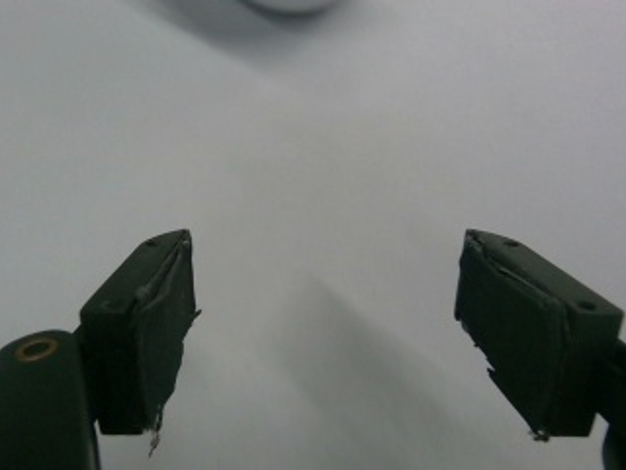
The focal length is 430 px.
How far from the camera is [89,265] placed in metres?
0.143

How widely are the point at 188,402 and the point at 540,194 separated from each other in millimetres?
155

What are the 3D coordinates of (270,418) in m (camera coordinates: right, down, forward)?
(-0.013, 0.055, 0.127)

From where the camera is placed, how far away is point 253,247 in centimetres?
15.3

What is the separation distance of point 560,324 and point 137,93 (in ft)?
0.588

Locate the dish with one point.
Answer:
(292, 4)

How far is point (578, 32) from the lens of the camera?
0.230 metres

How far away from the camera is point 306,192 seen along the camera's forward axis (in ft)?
0.546

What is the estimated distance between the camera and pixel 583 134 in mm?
196

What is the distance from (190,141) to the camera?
173mm

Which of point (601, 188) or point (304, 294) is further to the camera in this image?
point (601, 188)

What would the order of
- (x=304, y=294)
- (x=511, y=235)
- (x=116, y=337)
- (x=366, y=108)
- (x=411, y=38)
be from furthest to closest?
1. (x=411, y=38)
2. (x=366, y=108)
3. (x=511, y=235)
4. (x=304, y=294)
5. (x=116, y=337)

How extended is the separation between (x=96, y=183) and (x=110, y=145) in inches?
0.72

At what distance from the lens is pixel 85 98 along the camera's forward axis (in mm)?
178

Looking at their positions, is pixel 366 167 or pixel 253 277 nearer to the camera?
pixel 253 277

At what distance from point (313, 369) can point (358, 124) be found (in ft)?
0.346

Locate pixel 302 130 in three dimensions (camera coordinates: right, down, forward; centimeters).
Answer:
(-0.5, -4.5, 18.1)

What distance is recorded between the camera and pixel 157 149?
16.9 cm
